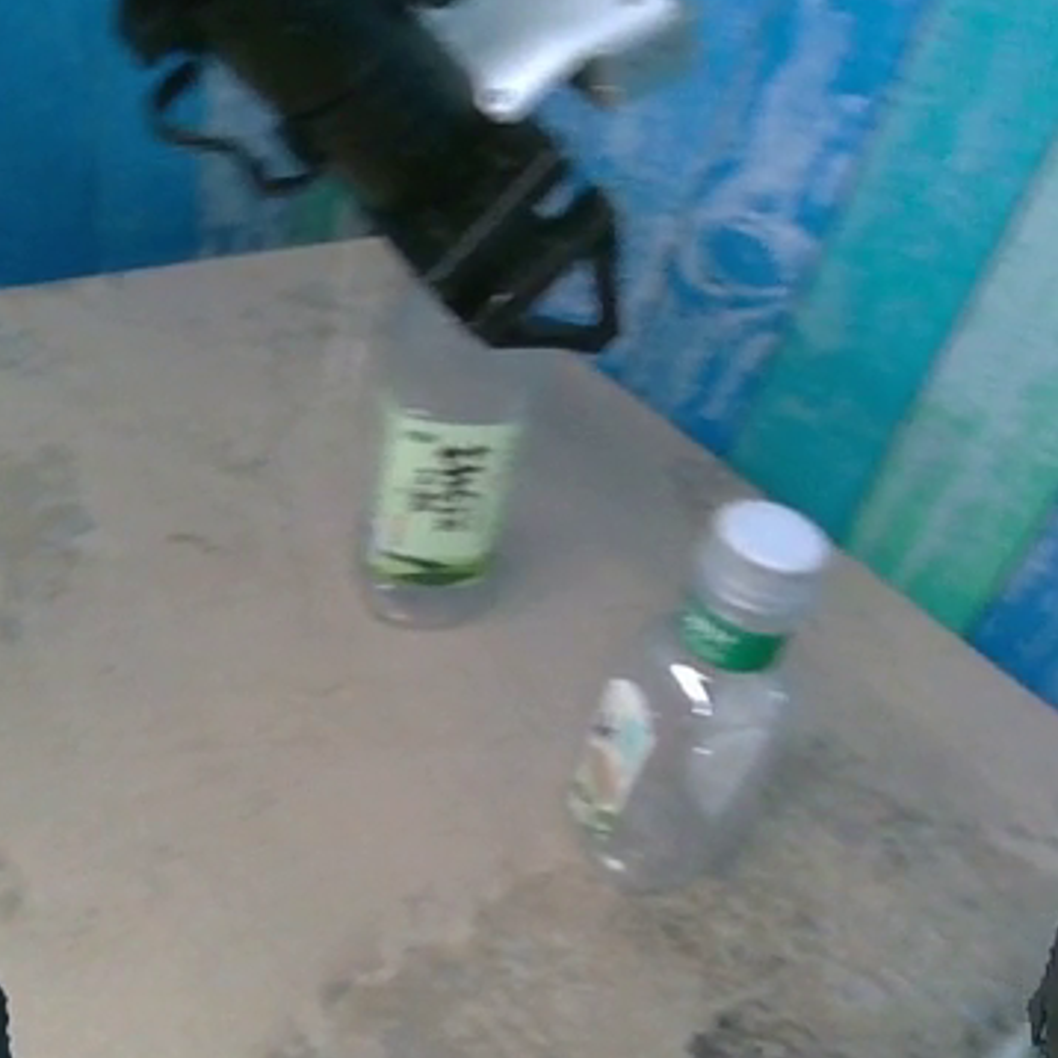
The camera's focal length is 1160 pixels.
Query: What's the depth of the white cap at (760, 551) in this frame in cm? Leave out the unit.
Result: 37.5
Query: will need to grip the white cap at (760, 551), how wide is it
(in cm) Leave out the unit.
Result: 3.9
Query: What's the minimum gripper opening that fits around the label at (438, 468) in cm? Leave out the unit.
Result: 5.7
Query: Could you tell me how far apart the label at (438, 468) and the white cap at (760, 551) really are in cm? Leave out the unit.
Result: 15.8
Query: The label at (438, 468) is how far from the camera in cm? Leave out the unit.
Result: 48.2
